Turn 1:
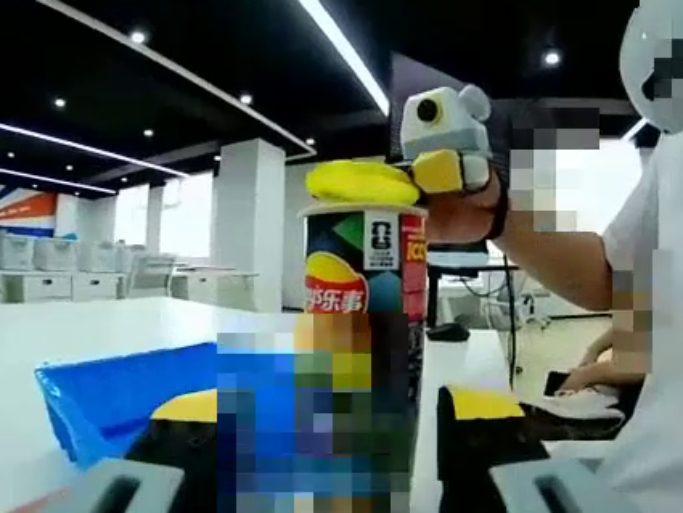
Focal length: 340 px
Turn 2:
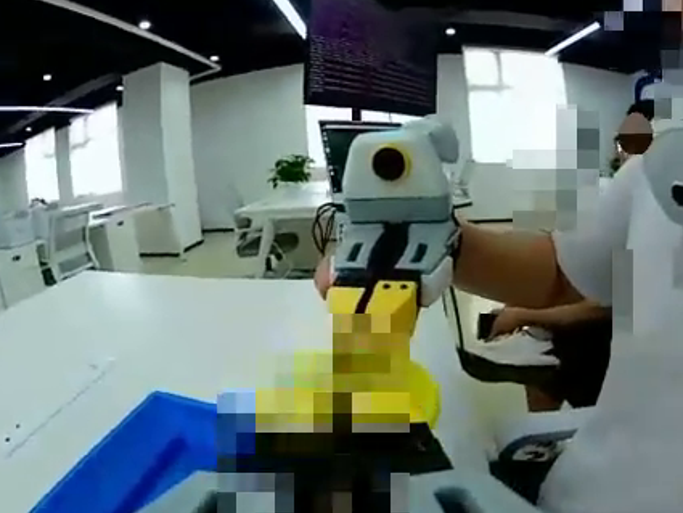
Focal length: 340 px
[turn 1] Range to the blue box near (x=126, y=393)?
0.27 meters

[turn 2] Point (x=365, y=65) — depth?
0.84 meters

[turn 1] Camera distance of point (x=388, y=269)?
0.15 meters

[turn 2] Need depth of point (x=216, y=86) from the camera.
4.42 meters

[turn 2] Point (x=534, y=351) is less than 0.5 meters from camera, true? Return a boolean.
False

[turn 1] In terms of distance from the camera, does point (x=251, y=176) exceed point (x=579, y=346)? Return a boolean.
True

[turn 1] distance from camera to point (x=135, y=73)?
2.71 meters

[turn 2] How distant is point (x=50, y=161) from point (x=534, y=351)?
6.90 meters

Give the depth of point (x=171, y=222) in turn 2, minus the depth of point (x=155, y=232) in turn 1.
-1.77 meters

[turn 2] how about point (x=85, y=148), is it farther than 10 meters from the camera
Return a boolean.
False

